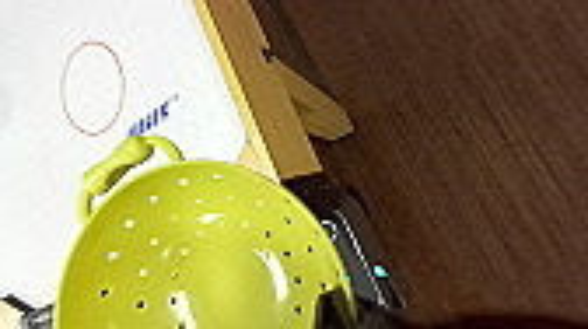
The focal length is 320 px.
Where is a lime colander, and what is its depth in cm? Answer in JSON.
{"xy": [204, 253], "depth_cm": 17.3}
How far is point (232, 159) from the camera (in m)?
0.33
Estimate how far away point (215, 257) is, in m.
0.17
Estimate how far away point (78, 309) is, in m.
0.15
